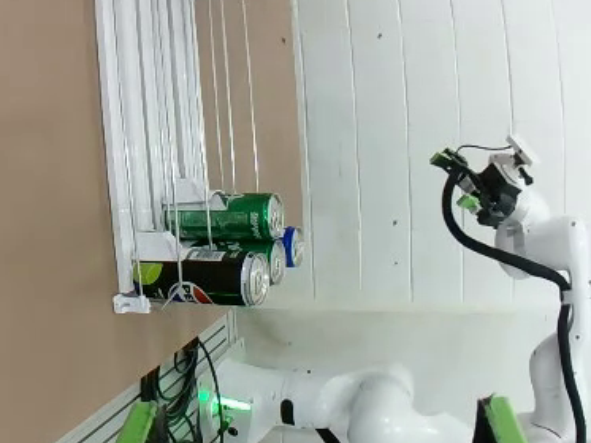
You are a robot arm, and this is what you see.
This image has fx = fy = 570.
Question: Tell me the distance from the camera to point (458, 247).
Answer: around 2.04m

Question: distance between point (458, 247) and point (335, 187)?
Answer: around 0.52m

Question: Which of point (335, 187) or point (531, 65) is the shorter distance from the camera?
Answer: point (531, 65)

Question: Would point (330, 41) be more than 1m from the camera in this shot?
Answer: yep

Question: How far apart are point (62, 65) and point (406, 10) in real space, point to point?
Answer: around 1.72m

